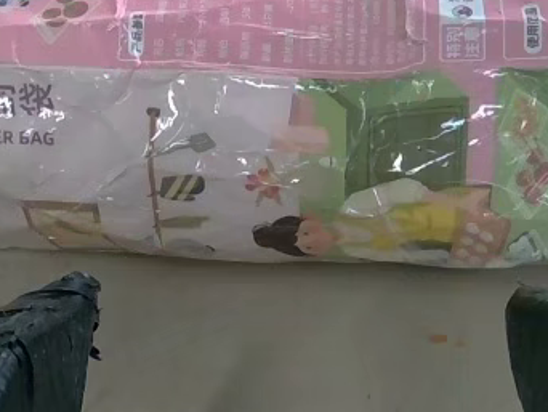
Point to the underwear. Can't see any underwear
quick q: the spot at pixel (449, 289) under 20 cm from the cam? Yes
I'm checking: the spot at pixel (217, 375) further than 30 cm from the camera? No
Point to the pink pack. (370, 98)
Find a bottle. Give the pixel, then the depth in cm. No bottle in this image
